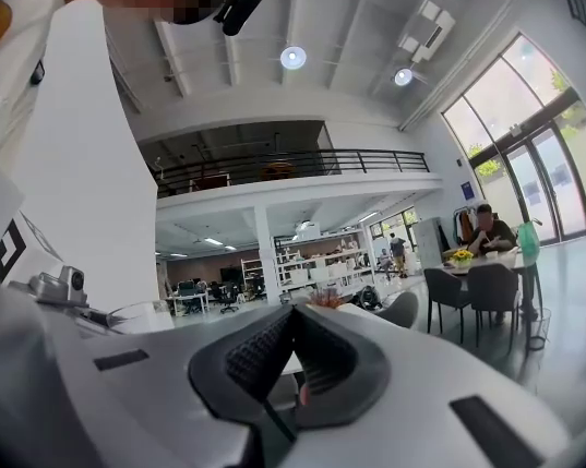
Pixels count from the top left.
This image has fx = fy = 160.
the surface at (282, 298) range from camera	2.791 metres
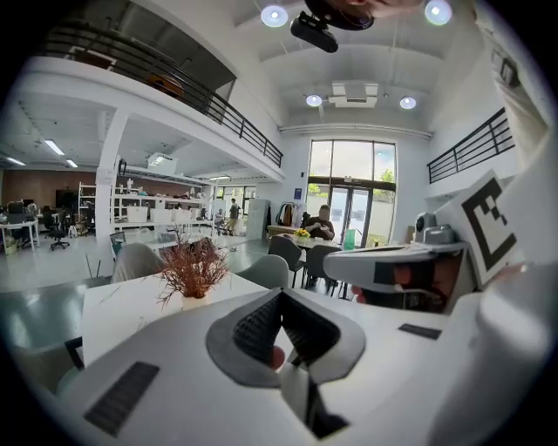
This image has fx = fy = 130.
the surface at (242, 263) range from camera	2.640 metres
